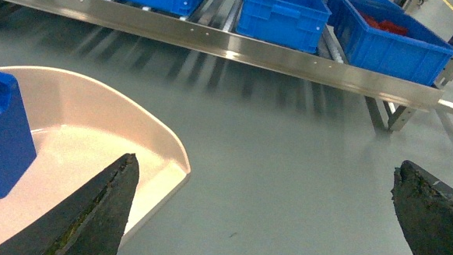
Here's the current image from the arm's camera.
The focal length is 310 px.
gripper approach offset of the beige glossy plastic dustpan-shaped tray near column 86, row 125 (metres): 0.155
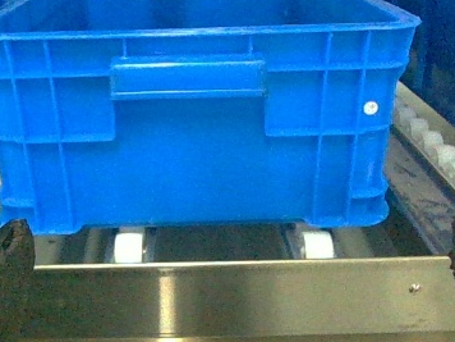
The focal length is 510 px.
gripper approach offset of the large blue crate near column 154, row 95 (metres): 0.223
